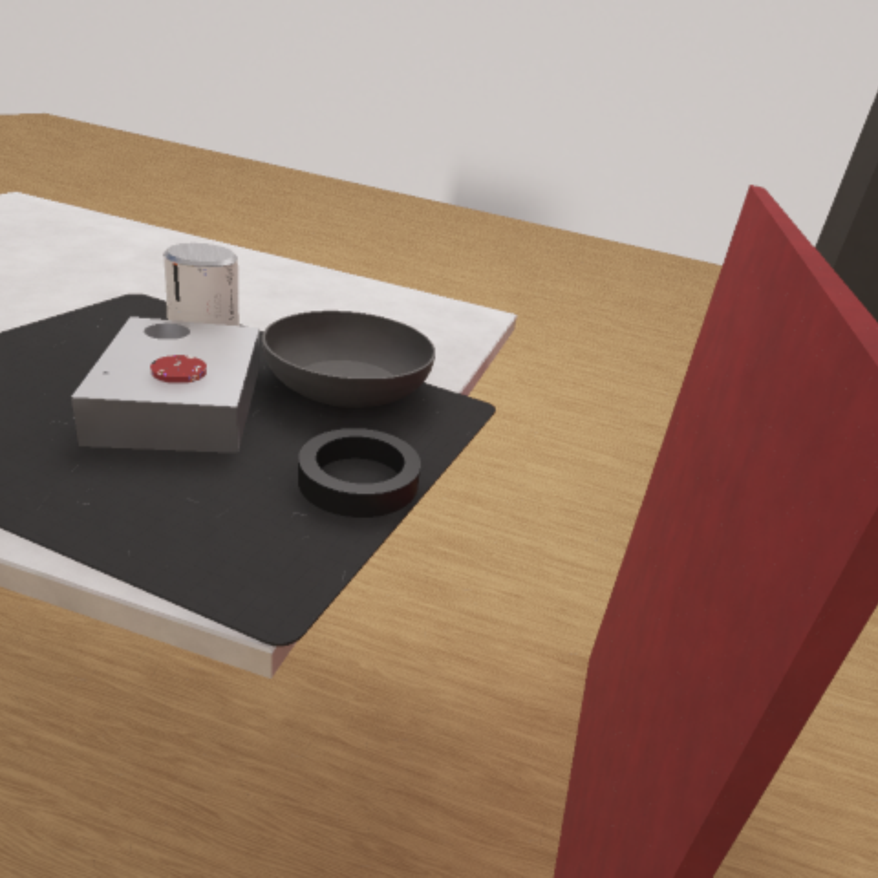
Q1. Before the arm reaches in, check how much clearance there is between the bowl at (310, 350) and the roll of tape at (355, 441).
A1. 4.9 cm

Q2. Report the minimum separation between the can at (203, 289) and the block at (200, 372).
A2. 0.8 cm

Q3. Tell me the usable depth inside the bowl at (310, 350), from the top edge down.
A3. 4.9 cm

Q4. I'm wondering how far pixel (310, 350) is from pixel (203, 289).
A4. 12.9 cm

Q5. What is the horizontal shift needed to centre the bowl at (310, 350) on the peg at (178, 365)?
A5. 17.9 cm

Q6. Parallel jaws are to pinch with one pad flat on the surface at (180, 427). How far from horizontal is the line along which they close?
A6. 0°

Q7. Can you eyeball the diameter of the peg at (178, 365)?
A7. 4.7 cm

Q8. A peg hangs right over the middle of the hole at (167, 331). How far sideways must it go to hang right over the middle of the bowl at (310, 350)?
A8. 18.3 cm

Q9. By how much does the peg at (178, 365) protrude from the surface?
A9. 0.6 cm

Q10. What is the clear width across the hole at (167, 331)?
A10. 4.3 cm

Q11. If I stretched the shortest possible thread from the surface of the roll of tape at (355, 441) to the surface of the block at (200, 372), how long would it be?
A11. 6.1 cm

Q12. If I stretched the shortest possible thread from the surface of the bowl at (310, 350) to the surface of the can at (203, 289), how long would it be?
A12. 4.9 cm

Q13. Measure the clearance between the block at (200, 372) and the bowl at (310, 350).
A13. 0.6 cm

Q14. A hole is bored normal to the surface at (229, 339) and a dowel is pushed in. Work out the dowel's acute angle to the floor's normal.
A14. 0°

